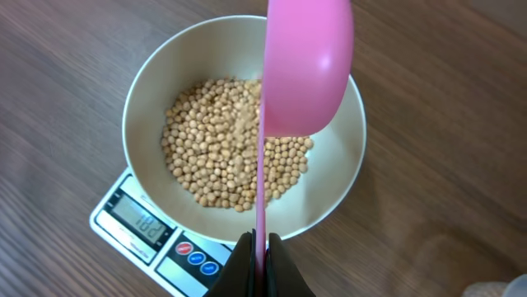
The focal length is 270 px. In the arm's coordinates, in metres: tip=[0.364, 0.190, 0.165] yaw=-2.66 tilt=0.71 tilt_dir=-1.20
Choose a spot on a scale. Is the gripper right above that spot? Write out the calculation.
Scale: pixel (145, 219)
Where the gripper would land: (243, 232)
Error right in the picture ≈ -0.091 m
Error up in the picture ≈ 0.011 m
Picture right, in the arm's axes = (cos(yaw), sin(yaw)) = (cos(-2.66), sin(-2.66)) = (-0.886, -0.463)
Picture up, in the arm's axes = (-sin(yaw), cos(yaw)) = (0.463, -0.886)
Move = error right * picture right + error up * picture up = -0.091 * (-0.886, -0.463) + 0.011 * (0.463, -0.886) = (0.086, 0.032) m
Target = tip + move = (0.364, 0.190) + (0.086, 0.032) = (0.450, 0.222) m
Distance to move = sqrt(0.086^2 + 0.032^2) = 0.092 m
Lined up (within 0.02 m)? 0.092 >= 0.02, so no
